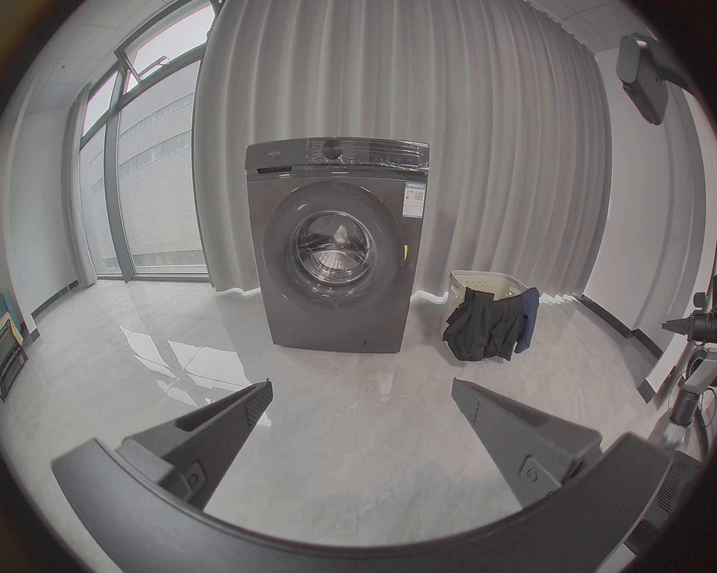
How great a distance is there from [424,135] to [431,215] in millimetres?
478

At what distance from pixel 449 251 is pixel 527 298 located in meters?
0.60

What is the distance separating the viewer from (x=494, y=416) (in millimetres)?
59

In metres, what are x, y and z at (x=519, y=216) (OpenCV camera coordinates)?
(1.138, -0.496, 1.077)

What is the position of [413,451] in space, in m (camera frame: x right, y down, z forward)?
(0.167, 0.505, 0.467)

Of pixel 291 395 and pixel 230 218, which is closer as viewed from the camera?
pixel 291 395

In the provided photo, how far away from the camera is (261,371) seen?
722 millimetres

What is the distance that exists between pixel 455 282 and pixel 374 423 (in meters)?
0.65

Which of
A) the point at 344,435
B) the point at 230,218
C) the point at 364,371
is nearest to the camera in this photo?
the point at 344,435

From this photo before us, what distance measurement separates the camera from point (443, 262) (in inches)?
48.24

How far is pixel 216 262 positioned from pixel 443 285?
5.274ft

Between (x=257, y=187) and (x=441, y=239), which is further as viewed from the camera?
(x=441, y=239)

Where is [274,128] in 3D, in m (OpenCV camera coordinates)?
(-0.480, -0.904, 0.868)

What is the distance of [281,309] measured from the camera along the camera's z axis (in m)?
0.76

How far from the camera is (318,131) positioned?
853 millimetres

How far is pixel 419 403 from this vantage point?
62.8cm

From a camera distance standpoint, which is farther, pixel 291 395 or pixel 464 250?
pixel 464 250

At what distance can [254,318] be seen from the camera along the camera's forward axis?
1.05 metres

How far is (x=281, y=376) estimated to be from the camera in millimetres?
714

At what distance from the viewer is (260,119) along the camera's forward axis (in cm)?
81.8

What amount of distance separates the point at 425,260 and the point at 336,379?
0.96 meters

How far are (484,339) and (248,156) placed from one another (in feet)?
3.60

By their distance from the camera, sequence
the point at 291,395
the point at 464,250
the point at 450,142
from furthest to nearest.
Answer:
1. the point at 464,250
2. the point at 450,142
3. the point at 291,395
